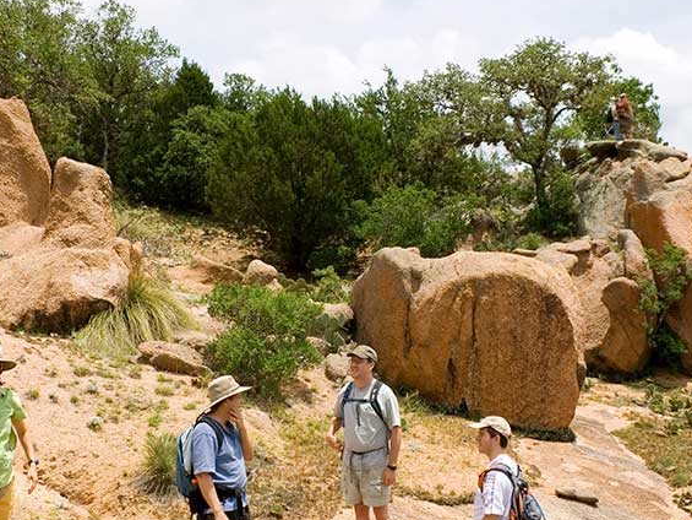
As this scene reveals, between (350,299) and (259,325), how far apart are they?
3.60m

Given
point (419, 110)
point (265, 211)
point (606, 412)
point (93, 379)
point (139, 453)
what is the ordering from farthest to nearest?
point (419, 110)
point (265, 211)
point (606, 412)
point (93, 379)
point (139, 453)

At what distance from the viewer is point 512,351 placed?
12.3 meters

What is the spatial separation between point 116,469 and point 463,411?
6.40 meters

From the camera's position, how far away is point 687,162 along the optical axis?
20369mm

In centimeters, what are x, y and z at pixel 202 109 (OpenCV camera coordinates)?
(-542, -566, 2905)

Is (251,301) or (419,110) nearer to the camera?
(251,301)

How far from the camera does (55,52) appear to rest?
23487 millimetres

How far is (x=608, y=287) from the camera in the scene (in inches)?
703

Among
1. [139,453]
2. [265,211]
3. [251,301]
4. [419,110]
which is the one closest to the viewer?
[139,453]

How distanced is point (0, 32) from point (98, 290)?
11.5 m

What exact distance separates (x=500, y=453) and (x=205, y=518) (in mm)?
2071

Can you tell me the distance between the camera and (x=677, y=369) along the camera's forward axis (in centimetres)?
1845

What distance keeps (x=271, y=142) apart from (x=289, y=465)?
15213mm

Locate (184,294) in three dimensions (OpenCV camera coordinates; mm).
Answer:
(-3180, 688, 15017)

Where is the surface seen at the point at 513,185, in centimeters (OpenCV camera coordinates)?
(554, -244, 2556)

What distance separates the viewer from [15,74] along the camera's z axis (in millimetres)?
20550

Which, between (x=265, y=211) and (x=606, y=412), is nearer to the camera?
(x=606, y=412)

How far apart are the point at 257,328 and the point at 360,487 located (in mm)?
5257

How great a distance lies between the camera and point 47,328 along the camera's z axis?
435 inches

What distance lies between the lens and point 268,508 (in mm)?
7431

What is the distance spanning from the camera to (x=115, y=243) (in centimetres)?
1270

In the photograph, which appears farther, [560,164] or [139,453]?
[560,164]
